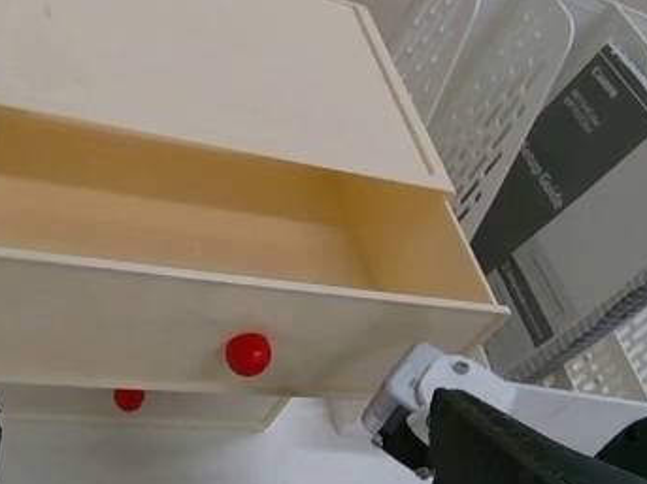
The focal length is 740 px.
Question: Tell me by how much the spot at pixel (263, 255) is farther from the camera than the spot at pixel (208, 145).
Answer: 69 mm.

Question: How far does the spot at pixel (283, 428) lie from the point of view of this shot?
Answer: 536 mm.

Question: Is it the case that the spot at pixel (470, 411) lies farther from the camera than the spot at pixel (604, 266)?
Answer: Nope.

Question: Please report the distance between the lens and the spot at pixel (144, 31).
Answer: 360 mm.

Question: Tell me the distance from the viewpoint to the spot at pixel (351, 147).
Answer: 369 mm.

